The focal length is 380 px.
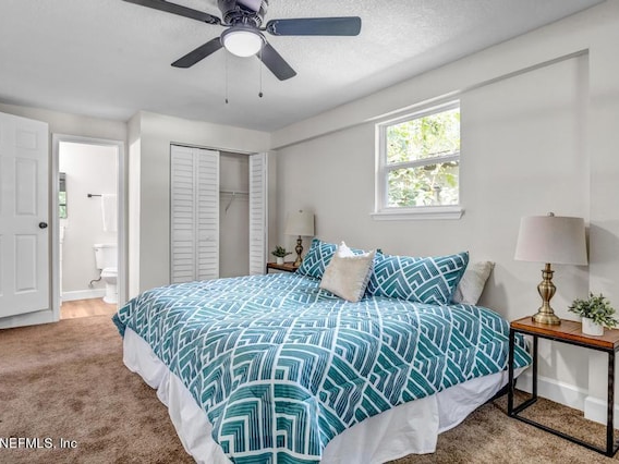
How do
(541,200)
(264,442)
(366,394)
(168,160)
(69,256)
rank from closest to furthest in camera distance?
(264,442)
(366,394)
(541,200)
(168,160)
(69,256)

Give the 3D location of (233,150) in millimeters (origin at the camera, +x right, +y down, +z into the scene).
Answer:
(-973, -1040, 4834)

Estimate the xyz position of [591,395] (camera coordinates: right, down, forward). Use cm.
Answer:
(161, 94, 220)

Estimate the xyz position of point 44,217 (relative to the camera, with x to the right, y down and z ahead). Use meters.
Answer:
(-2.86, -0.16, 4.02)

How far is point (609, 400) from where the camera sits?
73.4 inches

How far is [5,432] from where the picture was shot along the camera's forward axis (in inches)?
76.3

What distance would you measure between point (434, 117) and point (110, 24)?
251 cm

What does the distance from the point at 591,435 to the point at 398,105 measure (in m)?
2.65

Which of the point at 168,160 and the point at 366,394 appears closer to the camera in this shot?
the point at 366,394

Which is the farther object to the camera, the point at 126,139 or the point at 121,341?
the point at 126,139

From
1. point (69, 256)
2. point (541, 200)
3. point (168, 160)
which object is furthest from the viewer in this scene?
point (69, 256)

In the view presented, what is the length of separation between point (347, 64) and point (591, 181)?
72.3 inches

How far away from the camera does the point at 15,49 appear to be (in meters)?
2.67

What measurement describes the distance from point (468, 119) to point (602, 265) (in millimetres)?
1362

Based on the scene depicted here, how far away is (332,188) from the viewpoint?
164 inches

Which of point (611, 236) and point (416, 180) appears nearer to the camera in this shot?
point (611, 236)

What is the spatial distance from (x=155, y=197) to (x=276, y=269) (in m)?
1.61

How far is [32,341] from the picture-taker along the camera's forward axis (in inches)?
137

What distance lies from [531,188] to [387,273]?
3.61 ft

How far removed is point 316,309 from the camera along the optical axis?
2.22 meters

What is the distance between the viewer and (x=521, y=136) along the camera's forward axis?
2.60 metres

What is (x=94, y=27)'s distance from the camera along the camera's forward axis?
7.78 ft

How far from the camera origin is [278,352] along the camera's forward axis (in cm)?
150
